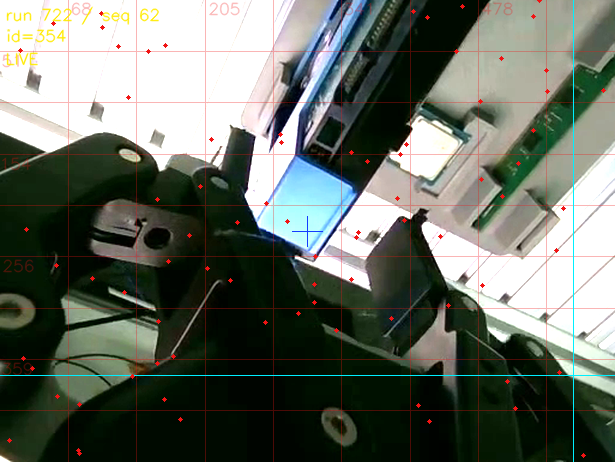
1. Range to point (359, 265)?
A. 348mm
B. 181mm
A
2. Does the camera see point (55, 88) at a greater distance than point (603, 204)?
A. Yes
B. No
B
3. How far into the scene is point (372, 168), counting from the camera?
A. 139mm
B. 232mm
A
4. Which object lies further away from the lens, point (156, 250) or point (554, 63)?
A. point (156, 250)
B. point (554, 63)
B
